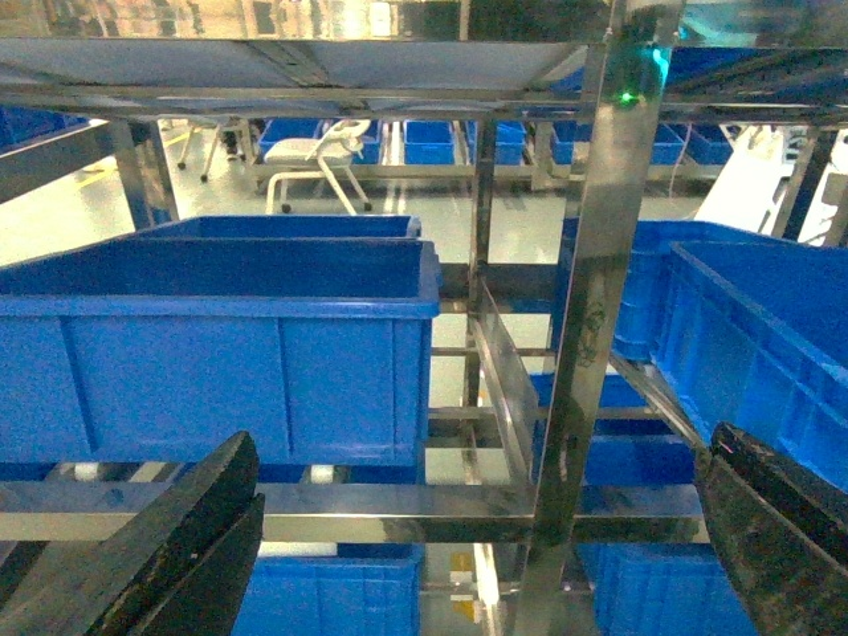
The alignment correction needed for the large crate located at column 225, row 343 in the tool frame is 18.9 cm to the left and 17.7 cm down.
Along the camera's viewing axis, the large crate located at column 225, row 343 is 46.6 cm out.
